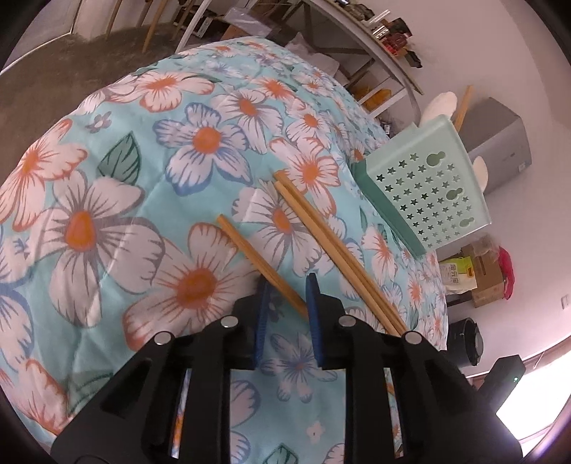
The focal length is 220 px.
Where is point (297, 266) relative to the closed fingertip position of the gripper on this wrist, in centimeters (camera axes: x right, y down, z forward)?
(0.7, -1.1, 0.0)

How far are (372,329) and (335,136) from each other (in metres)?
0.213

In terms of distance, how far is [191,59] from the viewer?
0.519 ft

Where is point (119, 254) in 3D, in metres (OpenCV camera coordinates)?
(-0.068, 0.011, 0.070)

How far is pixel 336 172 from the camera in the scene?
196 mm

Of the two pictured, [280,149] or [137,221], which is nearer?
[137,221]

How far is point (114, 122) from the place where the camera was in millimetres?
83

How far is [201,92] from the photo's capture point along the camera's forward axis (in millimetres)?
122

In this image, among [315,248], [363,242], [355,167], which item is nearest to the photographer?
[315,248]

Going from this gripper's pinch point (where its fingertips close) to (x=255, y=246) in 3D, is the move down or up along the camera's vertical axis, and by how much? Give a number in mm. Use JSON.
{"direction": "up", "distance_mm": 25}

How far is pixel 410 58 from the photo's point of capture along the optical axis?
1.275 metres

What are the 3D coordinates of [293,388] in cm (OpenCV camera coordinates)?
(0.4, 8.6, 9.4)

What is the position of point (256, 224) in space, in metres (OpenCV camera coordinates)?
(-0.017, -0.001, 0.120)

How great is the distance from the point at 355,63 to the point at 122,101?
2114 mm

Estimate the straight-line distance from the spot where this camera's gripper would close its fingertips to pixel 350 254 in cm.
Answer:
6.3

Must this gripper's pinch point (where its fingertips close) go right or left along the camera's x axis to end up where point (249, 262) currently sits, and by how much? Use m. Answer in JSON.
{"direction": "left", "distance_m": 0.019}

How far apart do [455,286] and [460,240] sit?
822 millimetres

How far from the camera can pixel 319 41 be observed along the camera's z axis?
4.572 ft

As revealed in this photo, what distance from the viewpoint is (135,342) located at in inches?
2.46

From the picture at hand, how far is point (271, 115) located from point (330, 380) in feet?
0.658

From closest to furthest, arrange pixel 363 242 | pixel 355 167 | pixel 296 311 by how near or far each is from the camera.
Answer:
pixel 296 311
pixel 363 242
pixel 355 167

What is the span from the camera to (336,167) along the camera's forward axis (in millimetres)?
198

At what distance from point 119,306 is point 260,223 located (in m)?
0.085

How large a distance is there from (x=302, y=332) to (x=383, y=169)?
19.7 cm

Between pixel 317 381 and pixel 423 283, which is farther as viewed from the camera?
pixel 423 283

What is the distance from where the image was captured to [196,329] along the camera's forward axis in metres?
0.081

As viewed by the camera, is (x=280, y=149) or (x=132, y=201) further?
(x=280, y=149)
